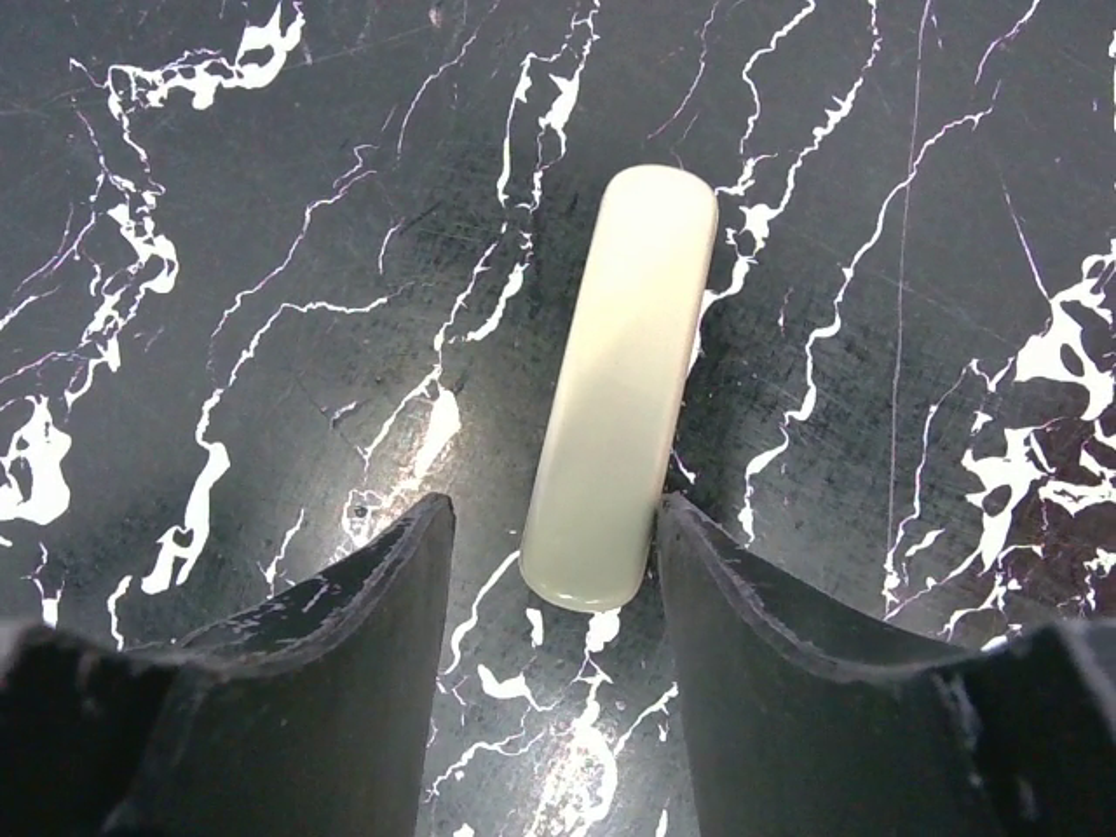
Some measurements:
Prompt: Can you estimate how wide the stapler actually is? Roughly is fine.
Response: About 3 cm

Prompt: Tell me how long the stapler is, end to end. Roughly is fine.
Response: About 10 cm

Prompt: Work out how far the stapler is from the camera's viewpoint. Roughly is fine.
Response: About 15 cm

